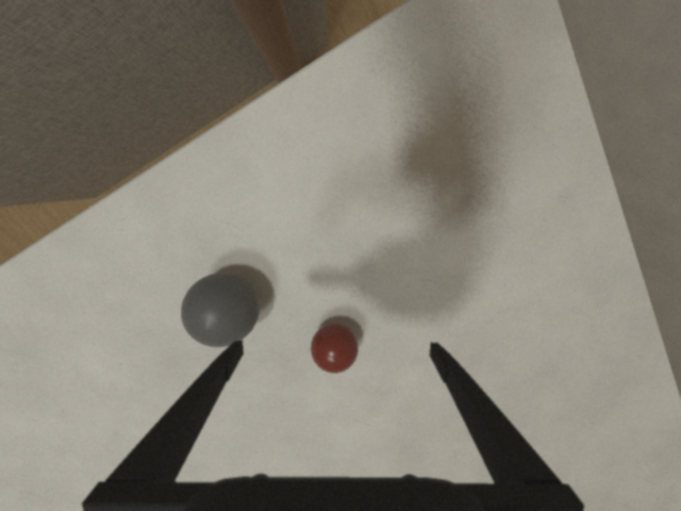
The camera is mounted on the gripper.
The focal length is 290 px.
How far from the camera would you say the ball @ column 334, row 348 is in m? Leave out the unit.
0.228
From this vantage point, how far off is point column 173, row 61 in m? Leave out the unit.
0.653
What's the range from the camera to point column 223, row 246 in m? Leave out the unit.
0.244
Could you check which is nearer to the camera, point column 282, row 430 or point column 259, row 85?
point column 282, row 430
From the camera's viewpoint, is point column 532, row 381 closer in than point column 59, row 85?
yep
What distance separates point column 169, row 31 from the camera in m? Leave out the unit.
0.566
